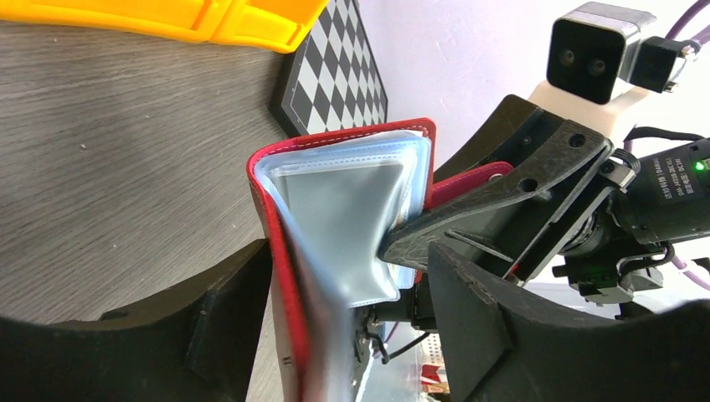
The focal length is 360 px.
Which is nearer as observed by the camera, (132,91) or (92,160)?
(92,160)

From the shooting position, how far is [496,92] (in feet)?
2.20

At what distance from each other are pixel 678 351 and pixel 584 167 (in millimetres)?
162

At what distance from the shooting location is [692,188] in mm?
203

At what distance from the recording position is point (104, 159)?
188 millimetres

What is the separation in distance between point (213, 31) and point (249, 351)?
0.19 metres

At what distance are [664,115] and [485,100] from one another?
30.3 centimetres

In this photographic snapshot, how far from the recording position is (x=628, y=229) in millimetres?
231

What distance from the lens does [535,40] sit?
0.62 m

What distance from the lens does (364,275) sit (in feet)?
0.54

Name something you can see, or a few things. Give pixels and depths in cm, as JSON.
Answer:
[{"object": "white-printed label", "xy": [676, 178], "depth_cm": 20.9}, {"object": "green light", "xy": [700, 166], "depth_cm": 20.4}]

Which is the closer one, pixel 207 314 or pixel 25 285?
pixel 207 314

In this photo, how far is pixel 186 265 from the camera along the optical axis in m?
0.24

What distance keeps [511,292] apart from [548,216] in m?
0.11

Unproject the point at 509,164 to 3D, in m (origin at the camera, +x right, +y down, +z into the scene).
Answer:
(0.087, -0.021, 0.202)

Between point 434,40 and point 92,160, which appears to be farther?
point 434,40

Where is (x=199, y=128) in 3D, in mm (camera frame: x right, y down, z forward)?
(-110, -52, 255)

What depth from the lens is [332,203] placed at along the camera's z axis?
148 mm
